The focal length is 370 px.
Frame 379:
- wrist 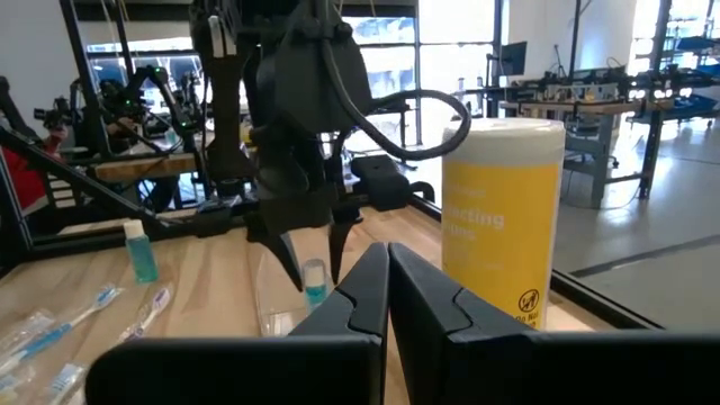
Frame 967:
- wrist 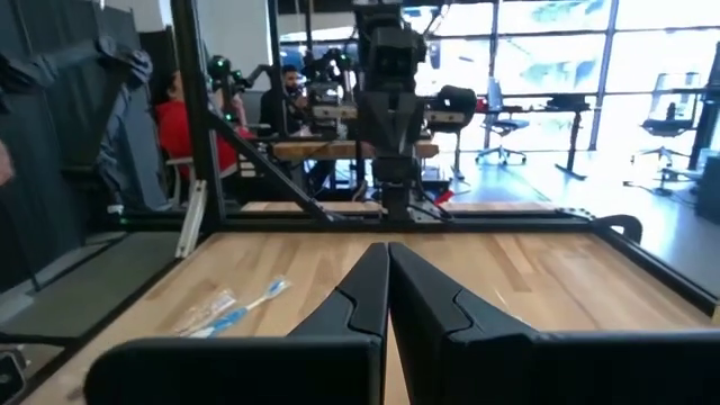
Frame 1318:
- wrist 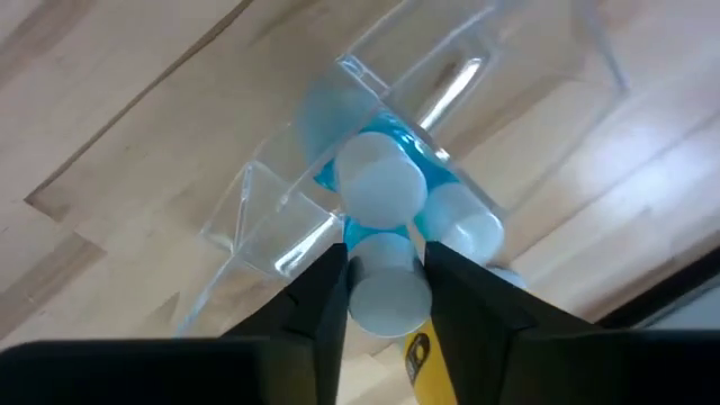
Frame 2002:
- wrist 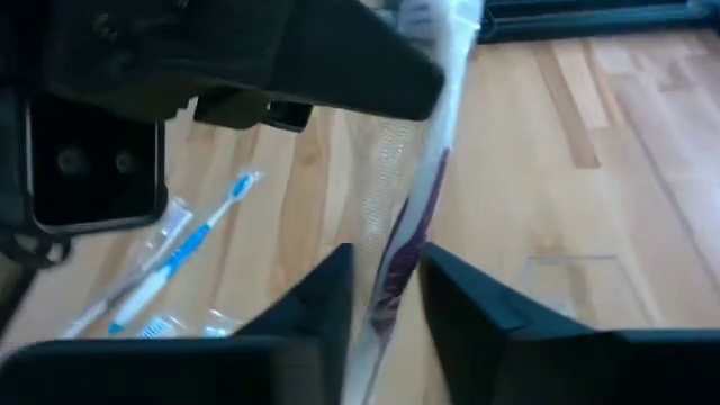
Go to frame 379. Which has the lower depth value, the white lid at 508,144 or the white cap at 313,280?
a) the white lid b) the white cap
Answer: a)
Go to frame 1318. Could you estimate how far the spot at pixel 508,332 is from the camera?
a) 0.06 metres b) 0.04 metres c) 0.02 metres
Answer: a)
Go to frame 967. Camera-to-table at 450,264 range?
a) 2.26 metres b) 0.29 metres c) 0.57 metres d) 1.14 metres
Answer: c)
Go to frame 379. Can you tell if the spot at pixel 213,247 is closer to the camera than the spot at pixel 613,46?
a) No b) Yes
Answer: b)
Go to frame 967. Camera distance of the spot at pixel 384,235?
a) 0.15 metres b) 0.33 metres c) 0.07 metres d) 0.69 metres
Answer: d)
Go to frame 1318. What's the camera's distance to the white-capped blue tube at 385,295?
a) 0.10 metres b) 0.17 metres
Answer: a)
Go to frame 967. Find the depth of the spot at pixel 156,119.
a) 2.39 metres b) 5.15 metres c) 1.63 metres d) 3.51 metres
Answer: a)
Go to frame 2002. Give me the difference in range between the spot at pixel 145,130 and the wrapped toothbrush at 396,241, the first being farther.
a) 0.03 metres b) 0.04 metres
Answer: b)
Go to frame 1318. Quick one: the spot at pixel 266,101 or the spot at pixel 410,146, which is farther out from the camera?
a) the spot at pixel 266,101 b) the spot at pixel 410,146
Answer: a)
